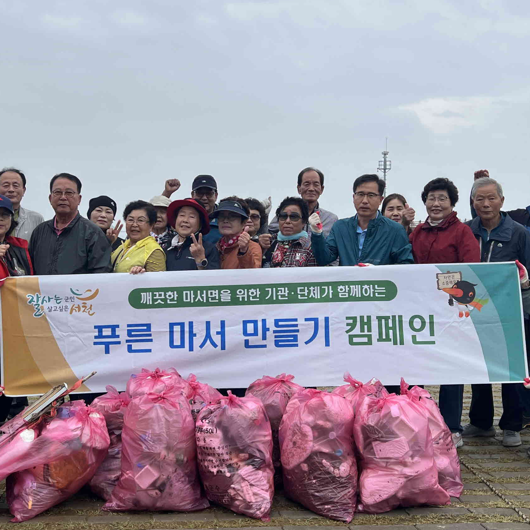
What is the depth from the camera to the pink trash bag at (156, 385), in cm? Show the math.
Opposite edges: (126, 386), (187, 382)
Real span parallel to the image plane ≈ 35.6 cm
Span in the image = √((187 − 126)² + (386 − 382)²) = 61 px
Focal length ≈ 720 px
Depth = focal length × real span / span in the image = 720 × 35.6 / 61 = 420.2 cm
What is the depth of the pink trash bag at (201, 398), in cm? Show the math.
Opposite edges: (191, 373), (213, 402)
Real span parallel to the image plane ≈ 20.7 cm
Span in the image = √((213 − 191)² + (402 − 373)²) = 36 px
Depth = focal length × real span / span in the image = 720 × 20.7 / 36 = 414.0 cm
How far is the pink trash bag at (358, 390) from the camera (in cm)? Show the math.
Opposite edges: (380, 381), (353, 410)
Real span parallel to the image plane ≈ 22.9 cm
Span in the image = √((380 − 353)² + (410 − 381)²) = 40 px
Depth = focal length × real span / span in the image = 720 × 22.9 / 40 = 412.2 cm
